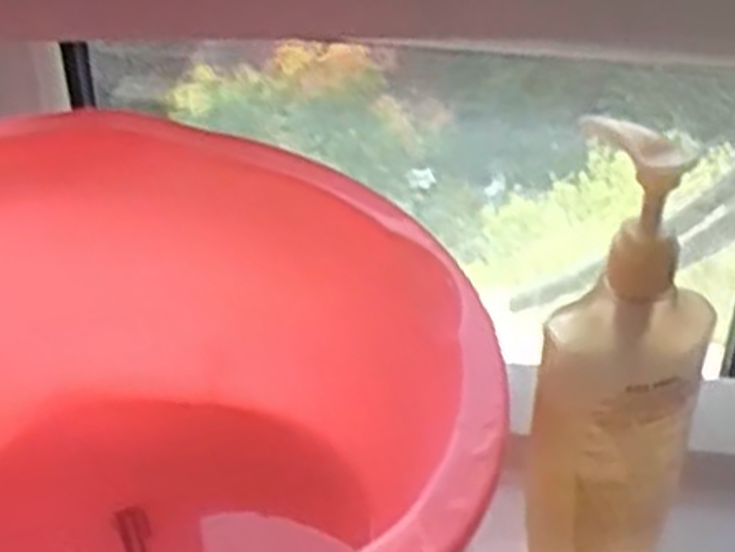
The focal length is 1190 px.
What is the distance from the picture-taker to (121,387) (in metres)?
0.718

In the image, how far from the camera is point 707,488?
0.694 meters

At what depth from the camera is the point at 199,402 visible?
72.3 cm

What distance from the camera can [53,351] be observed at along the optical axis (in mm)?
704

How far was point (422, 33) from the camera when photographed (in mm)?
763

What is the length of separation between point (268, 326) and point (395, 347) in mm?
82

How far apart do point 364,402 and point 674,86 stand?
0.320 metres

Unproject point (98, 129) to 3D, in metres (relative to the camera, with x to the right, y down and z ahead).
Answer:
(-0.151, -0.081, 0.681)

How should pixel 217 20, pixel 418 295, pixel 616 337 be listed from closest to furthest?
pixel 616 337 → pixel 418 295 → pixel 217 20

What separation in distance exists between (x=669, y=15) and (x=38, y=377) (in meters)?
0.445

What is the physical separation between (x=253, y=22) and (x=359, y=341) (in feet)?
0.697

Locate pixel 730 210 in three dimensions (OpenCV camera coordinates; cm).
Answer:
(37.9, -6.8, 123.4)

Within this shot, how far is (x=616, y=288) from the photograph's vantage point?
536 millimetres

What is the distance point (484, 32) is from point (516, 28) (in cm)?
2.0

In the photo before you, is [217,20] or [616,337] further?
[217,20]

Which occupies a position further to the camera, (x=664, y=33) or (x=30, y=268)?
(x=664, y=33)

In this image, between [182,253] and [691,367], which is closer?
[691,367]

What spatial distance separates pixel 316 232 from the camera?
2.266ft

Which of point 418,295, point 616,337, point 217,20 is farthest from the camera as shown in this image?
point 217,20

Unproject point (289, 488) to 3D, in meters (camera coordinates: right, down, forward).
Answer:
(-0.047, 0.128, 0.712)

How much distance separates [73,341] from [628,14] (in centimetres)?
39.5

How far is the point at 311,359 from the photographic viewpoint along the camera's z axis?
0.709m

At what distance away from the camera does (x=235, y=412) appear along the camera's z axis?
72.1cm
